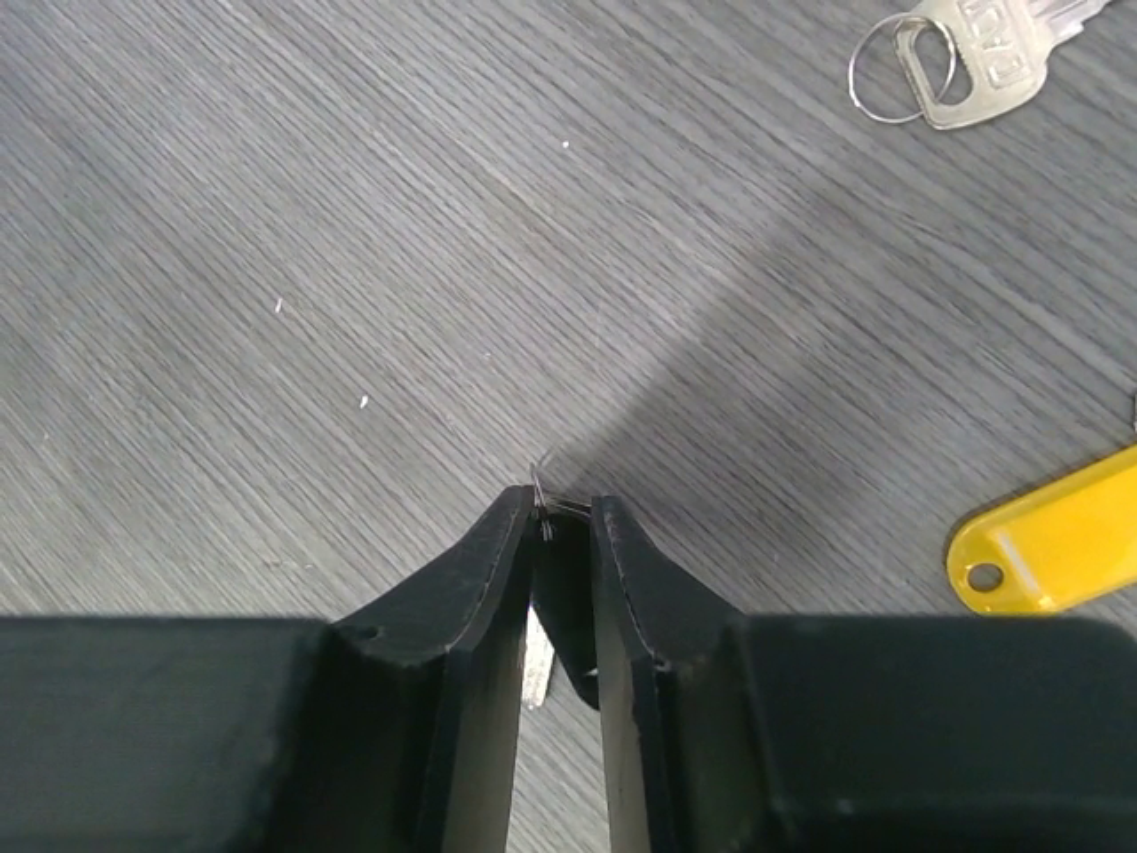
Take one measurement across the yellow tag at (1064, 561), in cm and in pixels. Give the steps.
Physical size ~ 2.1 cm
Edges: (1032, 490), (1082, 600)
Size in the image = sqrt((1082 - 1032)**2 + (600 - 490)**2) = 121 px
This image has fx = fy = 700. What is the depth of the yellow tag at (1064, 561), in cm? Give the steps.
Distance from the camera = focal length * physical size / size in the image = 700 * 2.1 / 121 = 12.1 cm
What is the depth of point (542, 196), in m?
0.150
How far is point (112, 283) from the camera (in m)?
0.196
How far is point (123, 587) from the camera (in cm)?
21.2
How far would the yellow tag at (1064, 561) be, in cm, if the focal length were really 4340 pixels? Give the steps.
Distance from the camera = focal length * physical size / size in the image = 4340 * 2.1 / 121 = 75.3 cm
